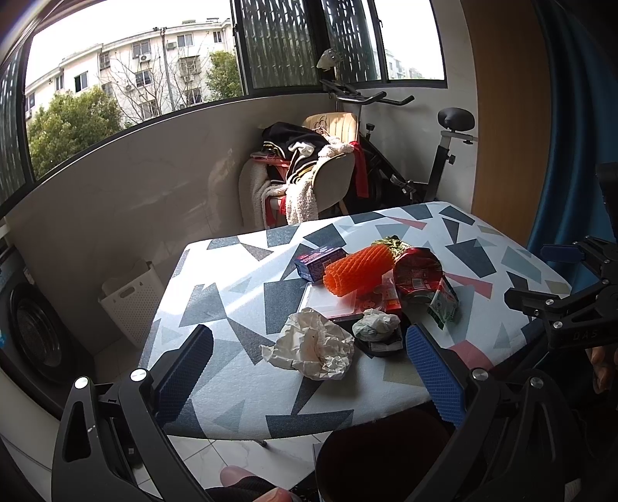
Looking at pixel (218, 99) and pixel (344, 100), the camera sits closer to pixel (344, 100).
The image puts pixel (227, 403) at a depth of twenty-nine centimetres.
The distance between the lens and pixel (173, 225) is one hundred thirteen centimetres.
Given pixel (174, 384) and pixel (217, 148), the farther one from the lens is pixel (217, 148).
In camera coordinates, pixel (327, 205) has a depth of one hundred twelve centimetres.
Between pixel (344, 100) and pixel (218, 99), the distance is eighty centimetres.
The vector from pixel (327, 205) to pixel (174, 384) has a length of one hundred ten centimetres.
